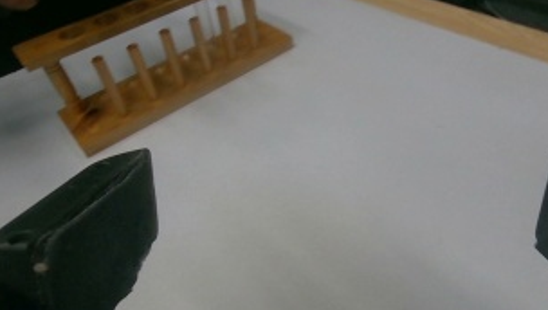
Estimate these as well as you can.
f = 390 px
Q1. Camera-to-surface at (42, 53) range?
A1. around 319 mm

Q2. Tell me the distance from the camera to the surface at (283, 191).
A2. around 298 mm

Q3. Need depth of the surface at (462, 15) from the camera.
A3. around 486 mm

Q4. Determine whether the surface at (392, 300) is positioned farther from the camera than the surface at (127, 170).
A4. yes

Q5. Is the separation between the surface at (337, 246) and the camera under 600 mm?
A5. yes

